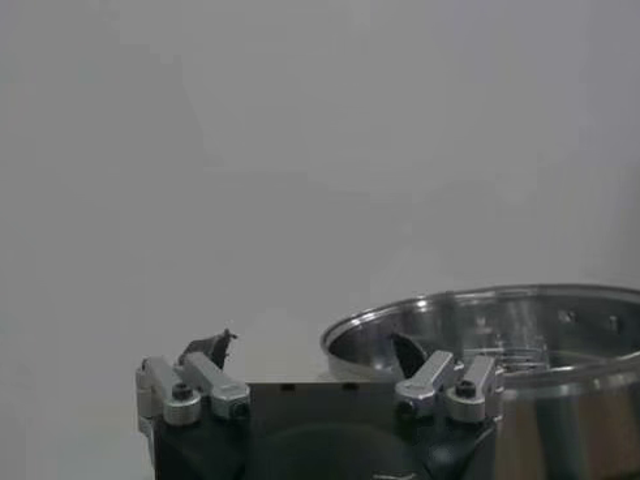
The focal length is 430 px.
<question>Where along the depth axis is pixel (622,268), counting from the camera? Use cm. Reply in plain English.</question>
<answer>The camera sees pixel (622,268) at a depth of 79.5 centimetres.</answer>
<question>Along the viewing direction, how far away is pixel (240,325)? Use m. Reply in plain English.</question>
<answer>The depth of pixel (240,325) is 0.659 metres.</answer>
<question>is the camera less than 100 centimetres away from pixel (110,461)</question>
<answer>yes</answer>
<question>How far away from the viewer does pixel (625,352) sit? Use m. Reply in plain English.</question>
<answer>From the viewpoint of this photo, pixel (625,352) is 0.422 metres away.</answer>
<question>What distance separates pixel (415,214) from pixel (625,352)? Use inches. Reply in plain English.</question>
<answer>The 3D distance between pixel (415,214) and pixel (625,352) comes to 13.7 inches.</answer>
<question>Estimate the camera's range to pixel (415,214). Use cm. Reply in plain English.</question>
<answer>From the lens, pixel (415,214) is about 70.6 centimetres away.</answer>
